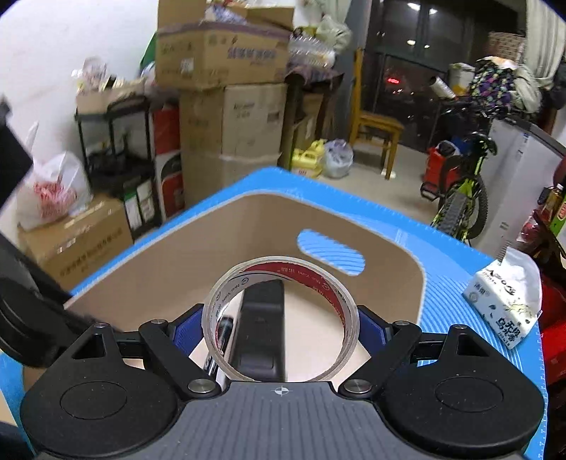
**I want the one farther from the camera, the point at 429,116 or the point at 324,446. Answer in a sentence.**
The point at 429,116 sits farther back.

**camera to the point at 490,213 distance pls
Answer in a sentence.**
Its depth is about 1121 mm.

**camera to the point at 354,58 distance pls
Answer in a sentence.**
I'd say 1485 mm.

